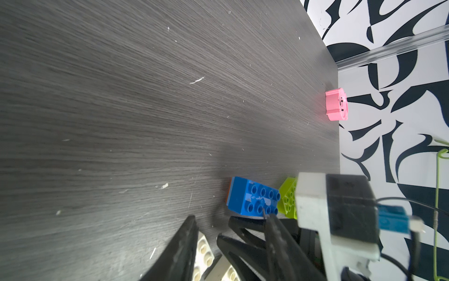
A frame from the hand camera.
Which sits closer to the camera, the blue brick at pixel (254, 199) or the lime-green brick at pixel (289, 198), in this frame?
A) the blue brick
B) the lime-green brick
A)
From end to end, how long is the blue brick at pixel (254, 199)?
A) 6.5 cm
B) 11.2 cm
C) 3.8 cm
A)
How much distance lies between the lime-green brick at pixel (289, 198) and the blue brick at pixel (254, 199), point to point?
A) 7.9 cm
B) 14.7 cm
B)
